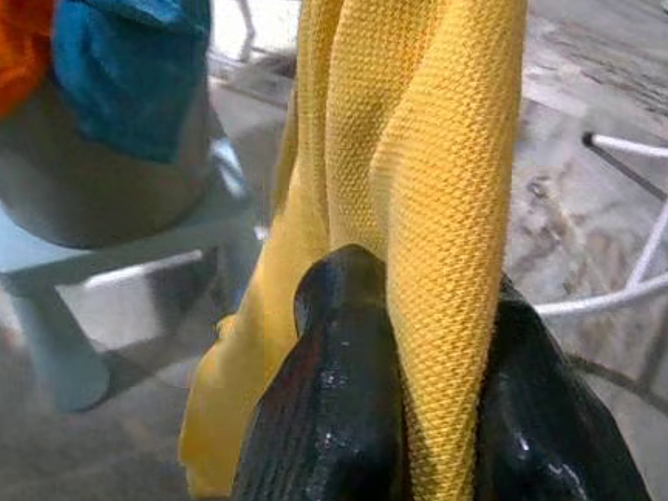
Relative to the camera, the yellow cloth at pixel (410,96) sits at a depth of 7 centimeters.
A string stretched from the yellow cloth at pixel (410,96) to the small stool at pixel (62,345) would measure 82 centimeters.
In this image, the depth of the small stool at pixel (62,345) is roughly 80 centimeters.
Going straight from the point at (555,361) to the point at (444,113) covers 3 centimeters.
